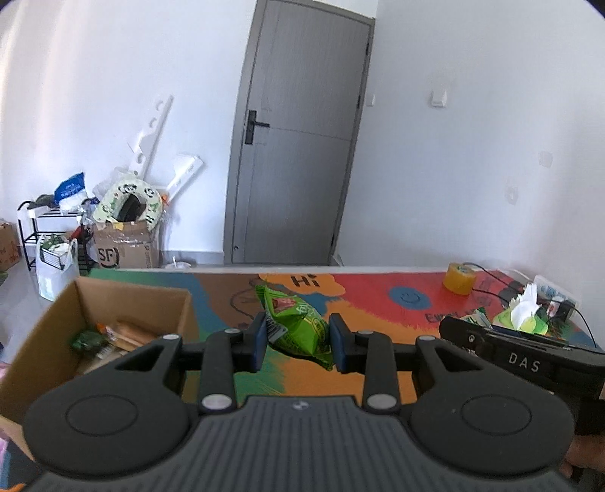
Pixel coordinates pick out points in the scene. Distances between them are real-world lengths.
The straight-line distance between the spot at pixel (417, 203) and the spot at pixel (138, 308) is 4.5 ft.
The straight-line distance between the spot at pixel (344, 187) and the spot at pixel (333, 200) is 0.4 ft.
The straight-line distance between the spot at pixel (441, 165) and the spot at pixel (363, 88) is 3.4 ft.
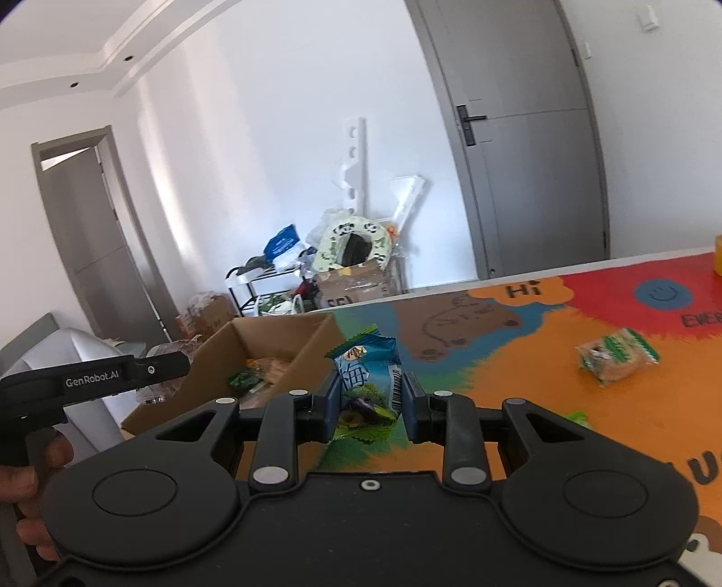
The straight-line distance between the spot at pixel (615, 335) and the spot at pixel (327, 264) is 5.3 ft.
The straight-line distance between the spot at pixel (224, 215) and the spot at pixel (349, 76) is 4.3 ft.
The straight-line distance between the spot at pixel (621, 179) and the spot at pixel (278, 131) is 6.6 ft.
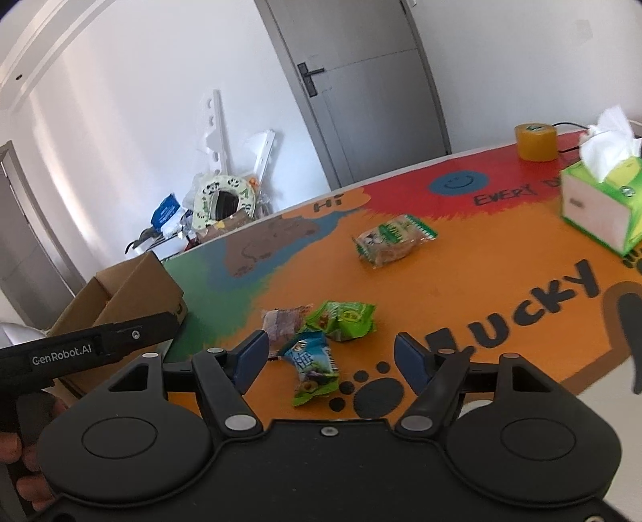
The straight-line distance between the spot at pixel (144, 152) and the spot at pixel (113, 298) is 6.7 ft.
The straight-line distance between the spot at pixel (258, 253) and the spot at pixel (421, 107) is 5.8 ft.
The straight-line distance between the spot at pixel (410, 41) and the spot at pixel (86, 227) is 9.7 ft.
